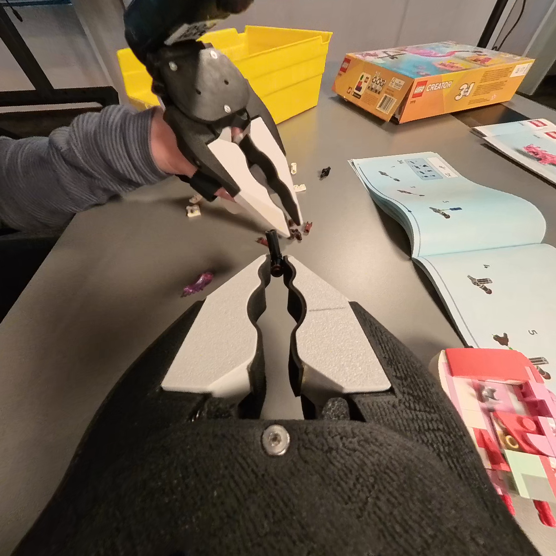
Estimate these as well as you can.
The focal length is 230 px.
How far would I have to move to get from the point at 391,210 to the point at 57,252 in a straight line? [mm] 349 mm
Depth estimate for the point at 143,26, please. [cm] The depth is 15.3 cm.
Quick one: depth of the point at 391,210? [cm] The camera is 24.7 cm from the point at 391,210.
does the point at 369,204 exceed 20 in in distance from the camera nope
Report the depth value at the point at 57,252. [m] The point at 57,252 sits about 0.240 m away.
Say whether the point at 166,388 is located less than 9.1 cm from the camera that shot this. yep
